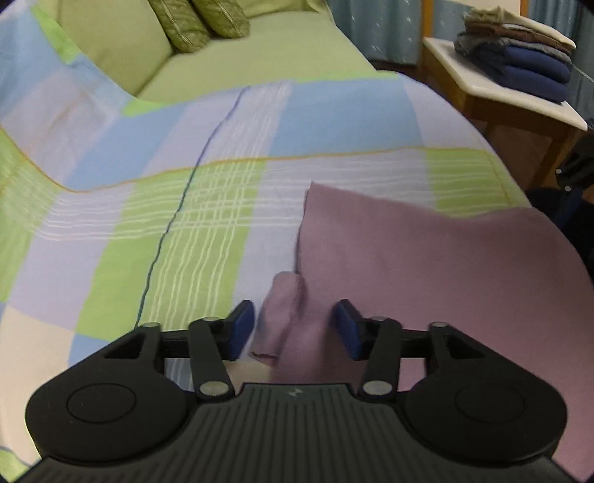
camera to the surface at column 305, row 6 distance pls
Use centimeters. Maybe 85.6 cm.
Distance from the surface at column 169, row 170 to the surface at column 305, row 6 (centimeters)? The distance is about 111.3 cm.
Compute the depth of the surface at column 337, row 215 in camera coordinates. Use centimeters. The camera is 19.7 cm from the surface at column 337, row 215.
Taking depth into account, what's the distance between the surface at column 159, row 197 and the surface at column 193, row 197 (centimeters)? Somewhere around 4.2 cm.
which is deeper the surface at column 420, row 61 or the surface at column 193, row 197 The surface at column 420, row 61 is the farther one.
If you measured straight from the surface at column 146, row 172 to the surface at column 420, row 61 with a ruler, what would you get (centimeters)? Somewhere around 80.6 cm.
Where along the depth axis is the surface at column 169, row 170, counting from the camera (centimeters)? That's 25.6 cm.
